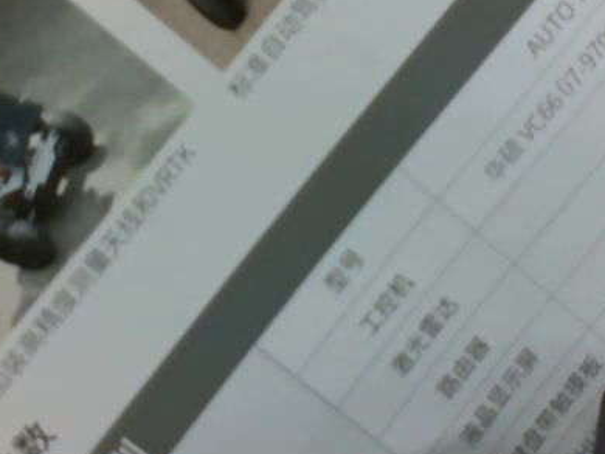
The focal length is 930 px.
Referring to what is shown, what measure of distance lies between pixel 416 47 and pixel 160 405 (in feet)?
0.163

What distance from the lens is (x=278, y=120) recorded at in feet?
0.344

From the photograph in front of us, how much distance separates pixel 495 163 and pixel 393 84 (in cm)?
1.5

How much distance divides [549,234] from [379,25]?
0.103ft

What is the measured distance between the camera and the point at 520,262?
0.109 m

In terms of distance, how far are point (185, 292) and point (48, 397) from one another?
0.73 inches

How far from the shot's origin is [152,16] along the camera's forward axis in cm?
10.3

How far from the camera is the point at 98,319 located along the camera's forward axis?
0.336 ft

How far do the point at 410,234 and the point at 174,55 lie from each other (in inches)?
1.31

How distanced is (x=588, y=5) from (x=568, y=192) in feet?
0.074

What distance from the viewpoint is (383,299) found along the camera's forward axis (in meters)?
0.107

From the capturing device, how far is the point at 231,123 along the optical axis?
0.104m

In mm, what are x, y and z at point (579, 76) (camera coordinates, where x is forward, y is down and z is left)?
(111, -18, -33)

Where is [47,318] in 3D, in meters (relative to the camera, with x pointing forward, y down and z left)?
(0.102, 0.010, 0.028)

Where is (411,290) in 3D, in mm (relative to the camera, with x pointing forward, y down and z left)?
(107, 7, -13)

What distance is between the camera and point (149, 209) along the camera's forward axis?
10.3 centimetres

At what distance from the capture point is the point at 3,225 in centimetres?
9.9

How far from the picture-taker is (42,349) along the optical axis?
0.334ft
